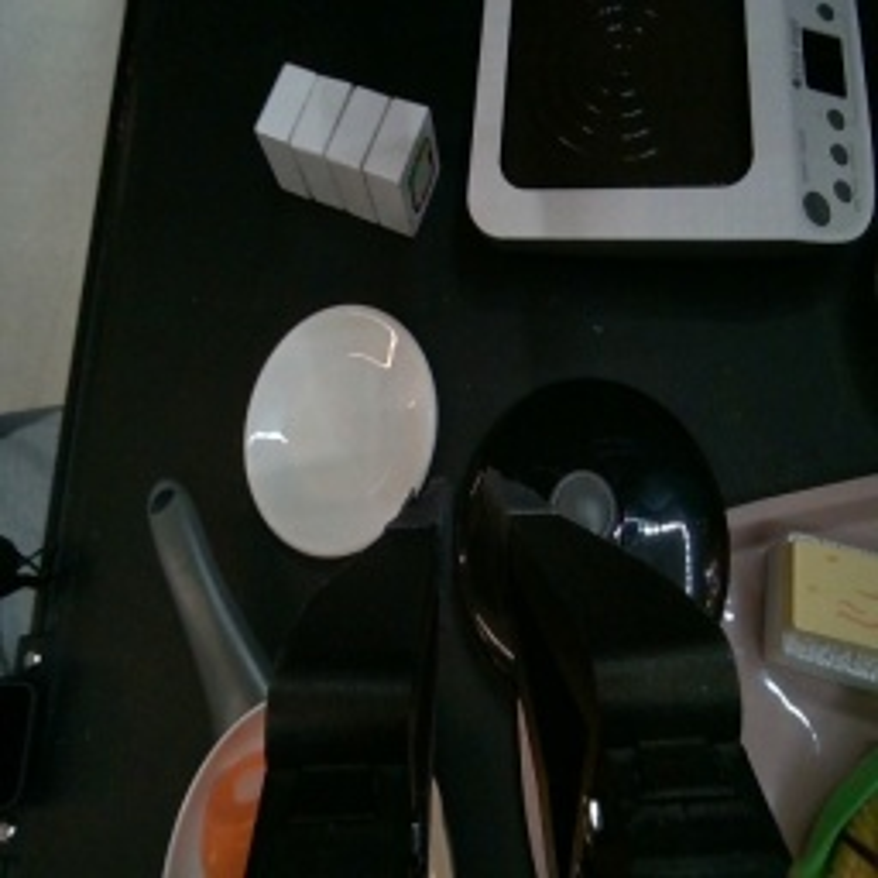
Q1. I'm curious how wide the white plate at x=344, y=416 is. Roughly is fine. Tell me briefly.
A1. Just about 99 mm.

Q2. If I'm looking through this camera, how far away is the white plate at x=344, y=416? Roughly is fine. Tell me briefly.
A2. Maybe 276 mm.

